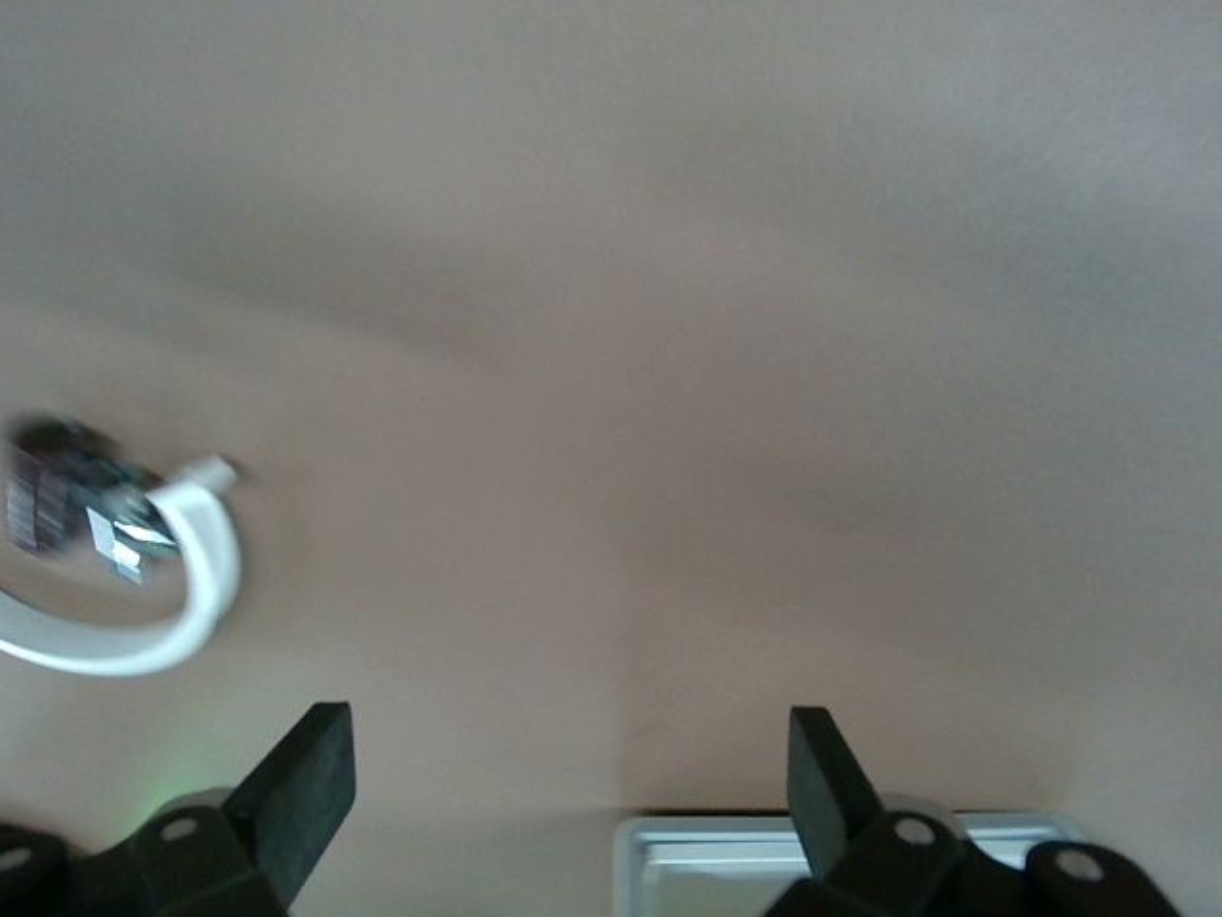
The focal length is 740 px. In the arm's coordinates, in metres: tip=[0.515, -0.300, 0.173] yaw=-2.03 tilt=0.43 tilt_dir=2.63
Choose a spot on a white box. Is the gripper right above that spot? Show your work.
White box: pixel (766, 862)
Going straight down, the gripper lands at: (600, 400)
Error right in the image ≈ 0.094 m
Error up in the image ≈ -0.307 m
Image right, in the arm's axes = (cos(yaw), sin(yaw)) = (cos(-2.03), sin(-2.03)) = (-0.443, -0.896)
Image up, in the arm's axes = (-sin(yaw), cos(yaw)) = (0.896, -0.443)
Move = error right × image right + error up × image up = 0.094 × (-0.443, -0.896) + (-0.307) × (0.896, -0.443) = (-0.317, 0.052) m
Target = tip + move = (0.515, -0.300) + (-0.317, 0.052) = (0.198, -0.248) m
Length of the move = √((-0.317)² + 0.052²) = 0.321 m
Lined up (within 0.02 m)? 0.321 ≥ 0.02, so no
